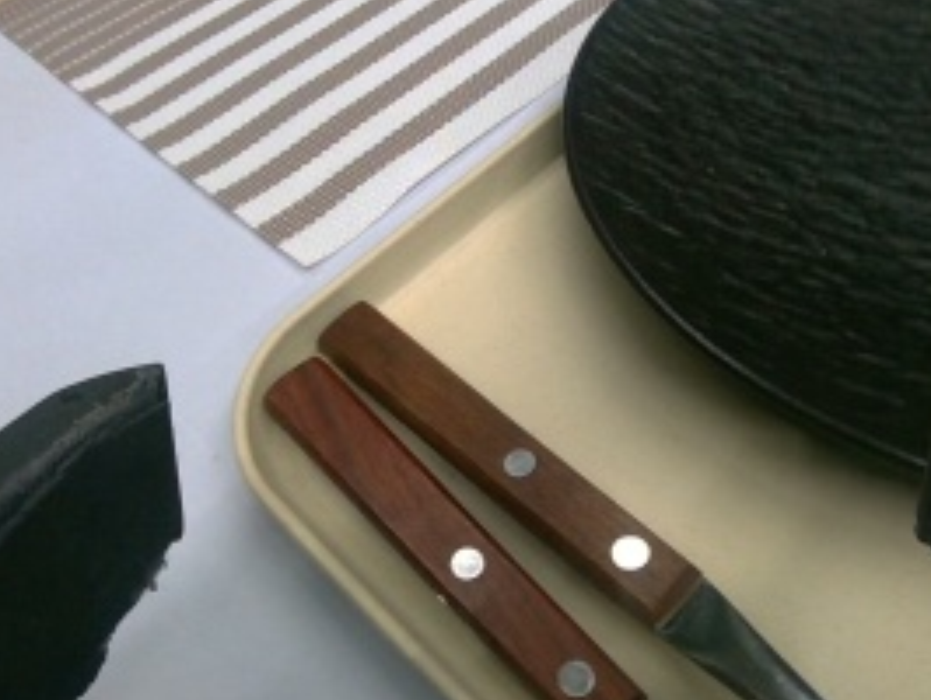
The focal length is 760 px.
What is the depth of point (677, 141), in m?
0.19
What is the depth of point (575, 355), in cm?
17.6
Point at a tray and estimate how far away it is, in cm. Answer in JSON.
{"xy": [491, 278], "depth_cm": 19.2}
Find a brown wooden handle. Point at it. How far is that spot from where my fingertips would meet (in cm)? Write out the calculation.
Where the fingertips would meet: at (543, 393), depth ≈ 11.4 cm
Brown wooden handle: at (547, 495), depth ≈ 14.0 cm
Ahead = object depth - fingertip depth = 14.0 - 11.4 = 2.6 cm
Right of the fingertips ≈ 0.3 cm
Down from the fingertips ≈ 2.1 cm
Distance = √(ahead² + right² + down²) = √(2.6² + 0.3² + 2.1²) = 3.4 cm
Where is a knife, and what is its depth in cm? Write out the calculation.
Pixel: (502, 456)
Opposite edges: (581, 573), (627, 516)
Size in pixels = √((627 - 581)² + (573 - 516)²) = 73 px
True size ≈ 1.3 cm
Depth = focal length · true size / size in pixels = 760 · 1.3 / 73 = 13.5 cm
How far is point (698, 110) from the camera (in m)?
0.20
